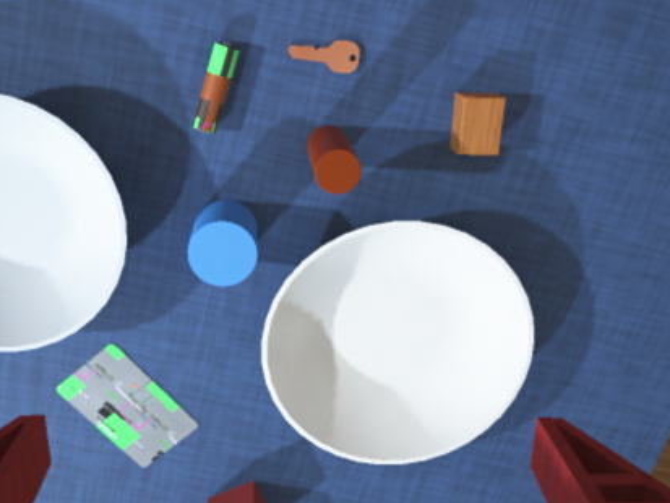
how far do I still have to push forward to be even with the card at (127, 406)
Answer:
32.5 centimetres.
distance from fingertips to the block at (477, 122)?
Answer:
33.4 centimetres.
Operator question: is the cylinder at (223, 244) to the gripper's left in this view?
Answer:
Yes.
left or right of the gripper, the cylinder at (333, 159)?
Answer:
Right.
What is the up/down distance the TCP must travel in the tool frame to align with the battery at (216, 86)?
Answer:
Up: 0.6 centimetres.
